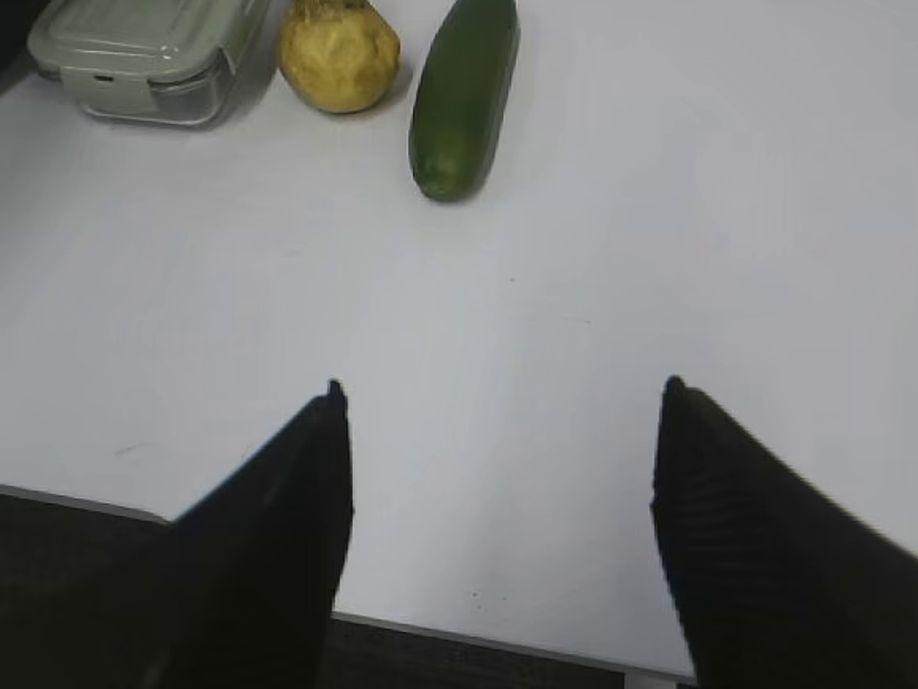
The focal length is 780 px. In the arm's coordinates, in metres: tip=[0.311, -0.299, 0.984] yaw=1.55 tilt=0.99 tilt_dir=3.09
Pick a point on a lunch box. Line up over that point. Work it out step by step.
Lunch box: at (156, 19)
Going straight down, the gripper lands at: (469, 641)
Error right in the image ~ -0.167 m
Error up in the image ~ 0.295 m
Image right, in the arm's axes = (cos(yaw), sin(yaw)) = (cos(1.55), sin(1.55)) = (0.021, 1.000)
Image up, in the arm's axes = (-sin(yaw), cos(yaw)) = (-1.000, 0.021)
Move = error right * image right + error up * image up = -0.167 * (0.021, 1.000) + 0.295 * (-1.000, 0.021) = (-0.299, -0.161) m
Target = tip + move = (0.311, -0.299) + (-0.299, -0.161) = (0.012, -0.460) m
Length of the move = sqrt((-0.299)**2 + (-0.161)**2) = 0.340 m
Already lined up (within 0.02 m)? 0.340 >= 0.02, so no
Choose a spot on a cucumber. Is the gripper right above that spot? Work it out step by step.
Cucumber: at (464, 83)
Going straight down, the gripper lands at: (469, 641)
Error right in the image ~ -0.007 m
Error up in the image ~ 0.276 m
Image right, in the arm's axes = (cos(yaw), sin(yaw)) = (cos(1.55), sin(1.55)) = (0.021, 1.000)
Image up, in the arm's axes = (-sin(yaw), cos(yaw)) = (-1.000, 0.021)
Move = error right * image right + error up * image up = -0.007 * (0.021, 1.000) + 0.276 * (-1.000, 0.021) = (-0.276, -0.001) m
Target = tip + move = (0.311, -0.299) + (-0.276, -0.001) = (0.035, -0.300) m
Length of the move = sqrt((-0.276)**2 + (-0.001)**2) = 0.276 m
Lined up (within 0.02 m)? 0.276 >= 0.02, so no
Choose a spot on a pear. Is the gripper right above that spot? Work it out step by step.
Pear: at (337, 38)
Going straight down, the gripper lands at: (469, 641)
Error right in the image ~ -0.074 m
Error up in the image ~ 0.289 m
Image right, in the arm's axes = (cos(yaw), sin(yaw)) = (cos(1.55), sin(1.55)) = (0.021, 1.000)
Image up, in the arm's axes = (-sin(yaw), cos(yaw)) = (-1.000, 0.021)
Move = error right * image right + error up * image up = -0.074 * (0.021, 1.000) + 0.289 * (-1.000, 0.021) = (-0.291, -0.068) m
Target = tip + move = (0.311, -0.299) + (-0.291, -0.068) = (0.020, -0.367) m
Length of the move = sqrt((-0.291)**2 + (-0.068)**2) = 0.299 m
Lined up (within 0.02 m)? 0.299 >= 0.02, so no
